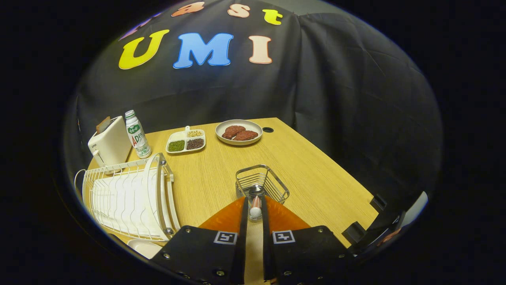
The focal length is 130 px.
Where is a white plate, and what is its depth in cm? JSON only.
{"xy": [252, 127], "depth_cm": 57.0}
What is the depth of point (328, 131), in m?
0.812
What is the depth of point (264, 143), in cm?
48.3
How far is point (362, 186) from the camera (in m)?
0.277
